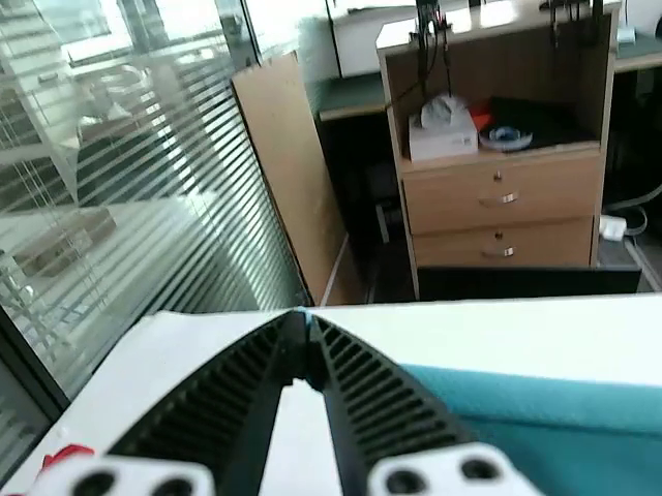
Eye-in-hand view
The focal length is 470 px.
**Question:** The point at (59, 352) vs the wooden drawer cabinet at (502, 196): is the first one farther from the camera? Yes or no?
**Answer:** No

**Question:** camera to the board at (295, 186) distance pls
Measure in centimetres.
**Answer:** 153.0

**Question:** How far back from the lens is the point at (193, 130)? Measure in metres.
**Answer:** 1.065

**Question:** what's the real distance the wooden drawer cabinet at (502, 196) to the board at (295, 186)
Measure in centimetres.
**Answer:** 68.6

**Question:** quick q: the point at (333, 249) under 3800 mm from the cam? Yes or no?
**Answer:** Yes

